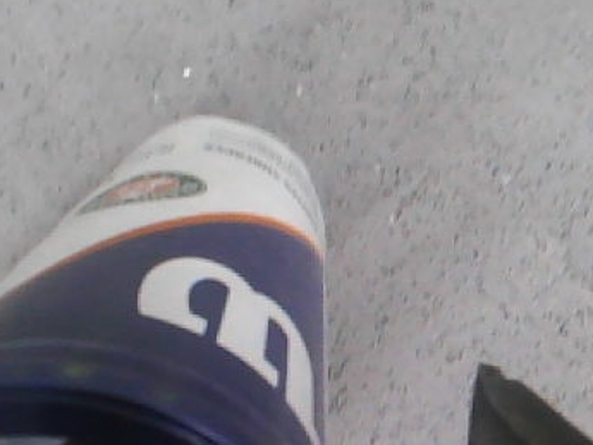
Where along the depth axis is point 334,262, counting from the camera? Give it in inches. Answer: 12.6
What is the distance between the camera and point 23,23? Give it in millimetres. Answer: 331
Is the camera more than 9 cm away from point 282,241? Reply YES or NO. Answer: YES.
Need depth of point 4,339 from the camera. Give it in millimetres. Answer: 99
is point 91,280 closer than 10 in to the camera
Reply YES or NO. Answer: YES.
